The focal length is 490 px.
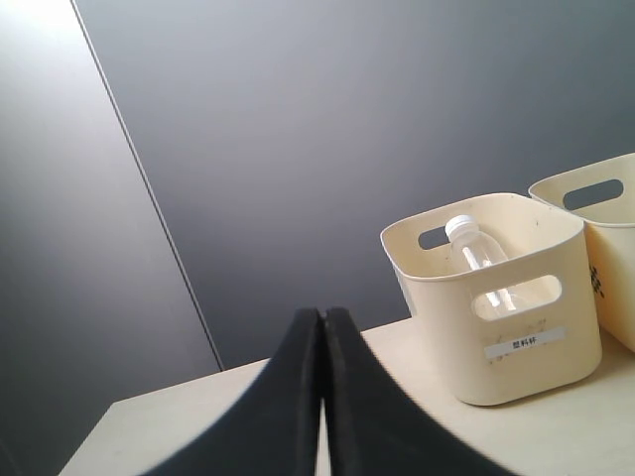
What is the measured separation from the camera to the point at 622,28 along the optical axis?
802mm

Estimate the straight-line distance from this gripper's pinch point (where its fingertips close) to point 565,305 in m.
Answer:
0.412

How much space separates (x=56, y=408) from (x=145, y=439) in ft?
1.769

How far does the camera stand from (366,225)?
90.9cm

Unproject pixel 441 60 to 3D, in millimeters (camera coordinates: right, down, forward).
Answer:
(212, -263, 831)

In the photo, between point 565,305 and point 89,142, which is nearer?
point 565,305

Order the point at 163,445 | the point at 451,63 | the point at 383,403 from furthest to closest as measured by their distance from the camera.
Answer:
the point at 451,63, the point at 163,445, the point at 383,403

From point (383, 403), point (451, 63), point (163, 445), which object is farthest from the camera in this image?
point (451, 63)

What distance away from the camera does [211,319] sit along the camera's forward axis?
0.971m

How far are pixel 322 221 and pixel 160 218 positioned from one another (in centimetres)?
30.9

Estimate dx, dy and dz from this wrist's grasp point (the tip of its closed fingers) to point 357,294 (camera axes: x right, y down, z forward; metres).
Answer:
(0.080, 0.119, 0.825)

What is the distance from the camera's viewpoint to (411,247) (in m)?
0.661

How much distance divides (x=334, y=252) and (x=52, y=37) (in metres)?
0.630

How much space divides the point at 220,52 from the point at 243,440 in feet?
2.784

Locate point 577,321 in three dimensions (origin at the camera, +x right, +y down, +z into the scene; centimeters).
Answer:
(24.7, 10.0, 46.5)

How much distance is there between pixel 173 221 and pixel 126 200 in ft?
0.319

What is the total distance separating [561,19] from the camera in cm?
80.5

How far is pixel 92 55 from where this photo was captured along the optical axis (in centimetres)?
85.9

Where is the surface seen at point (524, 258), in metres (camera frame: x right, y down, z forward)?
(0.185, 0.038, 0.436)

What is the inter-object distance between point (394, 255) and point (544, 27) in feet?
1.607

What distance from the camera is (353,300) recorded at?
0.948 m

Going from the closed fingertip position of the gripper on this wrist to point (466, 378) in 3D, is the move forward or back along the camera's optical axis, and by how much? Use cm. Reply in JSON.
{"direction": "forward", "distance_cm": 36.8}

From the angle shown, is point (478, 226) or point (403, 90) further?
point (403, 90)

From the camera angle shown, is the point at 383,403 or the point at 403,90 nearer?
the point at 383,403

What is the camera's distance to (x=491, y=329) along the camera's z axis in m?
0.462

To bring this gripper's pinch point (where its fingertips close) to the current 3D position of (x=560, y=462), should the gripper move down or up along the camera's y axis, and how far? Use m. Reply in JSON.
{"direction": "down", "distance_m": 0.169}

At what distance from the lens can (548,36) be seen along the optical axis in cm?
81.3
